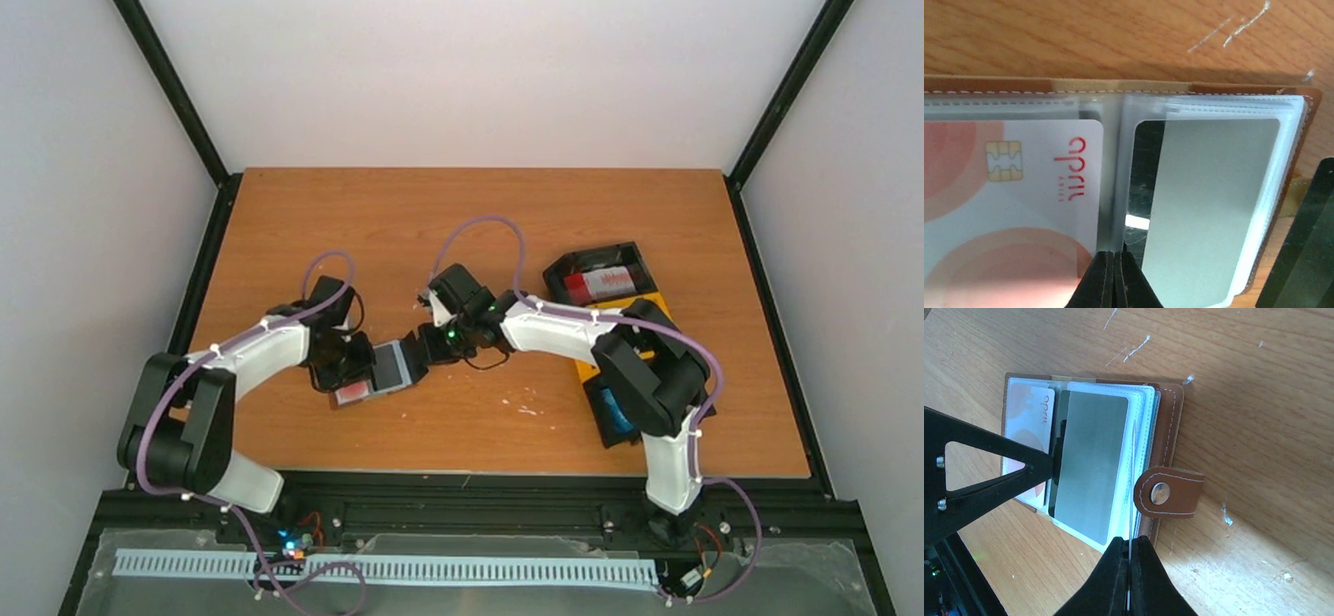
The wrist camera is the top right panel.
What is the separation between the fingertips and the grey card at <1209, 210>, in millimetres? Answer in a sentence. The separation between the fingertips and the grey card at <1209, 210> measures 40 mm.
